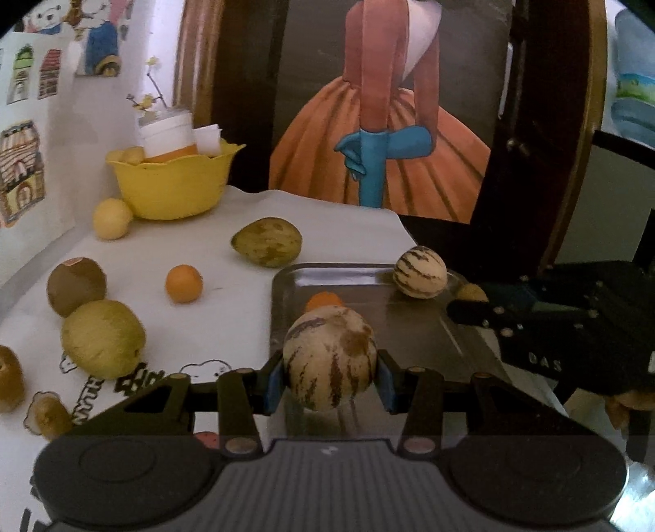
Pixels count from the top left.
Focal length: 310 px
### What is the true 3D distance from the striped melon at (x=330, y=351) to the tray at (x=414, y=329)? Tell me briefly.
The distance is about 150 millimetres.

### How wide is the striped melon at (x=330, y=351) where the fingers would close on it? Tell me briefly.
Close to 44 millimetres.

